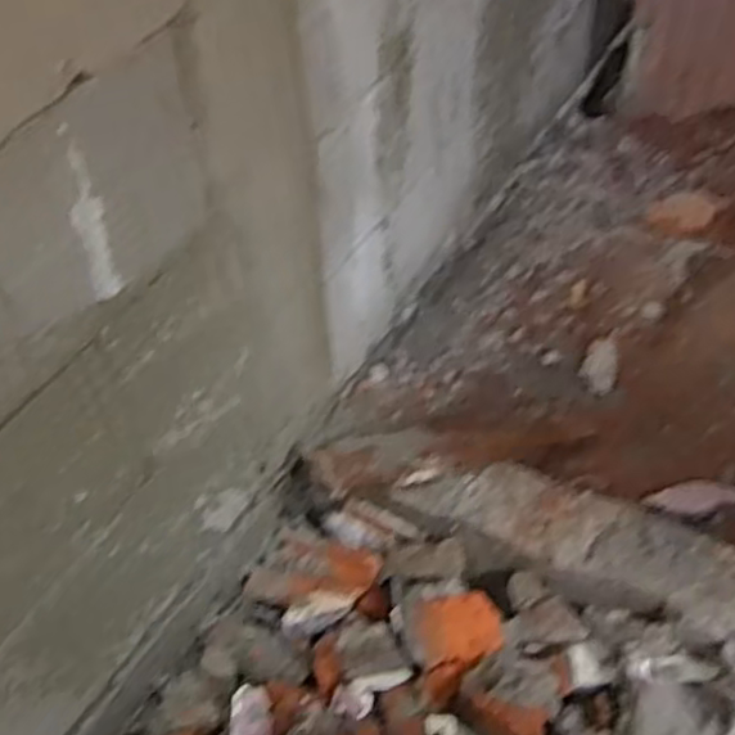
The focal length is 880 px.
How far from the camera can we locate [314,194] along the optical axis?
1.035 m

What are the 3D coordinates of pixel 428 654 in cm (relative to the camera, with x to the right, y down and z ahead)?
(7.2, 33.9, 101.8)

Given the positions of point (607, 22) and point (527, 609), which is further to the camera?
point (607, 22)

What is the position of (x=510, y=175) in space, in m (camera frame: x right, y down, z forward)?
(0.264, -0.352, 1.682)

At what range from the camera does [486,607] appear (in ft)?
3.363

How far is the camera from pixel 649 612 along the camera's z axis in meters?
1.048

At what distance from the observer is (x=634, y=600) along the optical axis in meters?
1.047

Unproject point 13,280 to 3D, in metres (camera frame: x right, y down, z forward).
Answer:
(-0.272, -0.066, 0.675)

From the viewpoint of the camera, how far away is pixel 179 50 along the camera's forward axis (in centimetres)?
76.6

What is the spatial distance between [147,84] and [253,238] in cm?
23.6

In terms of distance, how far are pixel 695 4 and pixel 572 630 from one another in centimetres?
118.7

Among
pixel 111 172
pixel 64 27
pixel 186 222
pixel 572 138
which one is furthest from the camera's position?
pixel 572 138

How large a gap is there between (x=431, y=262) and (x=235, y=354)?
21.63 inches

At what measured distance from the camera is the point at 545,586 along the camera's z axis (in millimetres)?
1107

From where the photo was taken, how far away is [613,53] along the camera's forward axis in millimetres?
1925

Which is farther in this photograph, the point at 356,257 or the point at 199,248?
the point at 356,257

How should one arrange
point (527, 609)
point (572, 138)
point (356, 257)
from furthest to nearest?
point (572, 138)
point (356, 257)
point (527, 609)

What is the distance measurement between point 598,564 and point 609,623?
7.2 cm

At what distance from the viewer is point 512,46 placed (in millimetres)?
1472

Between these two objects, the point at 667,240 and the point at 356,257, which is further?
the point at 667,240

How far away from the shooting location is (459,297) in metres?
1.502

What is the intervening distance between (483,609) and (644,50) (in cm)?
123.9

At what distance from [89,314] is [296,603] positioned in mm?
487
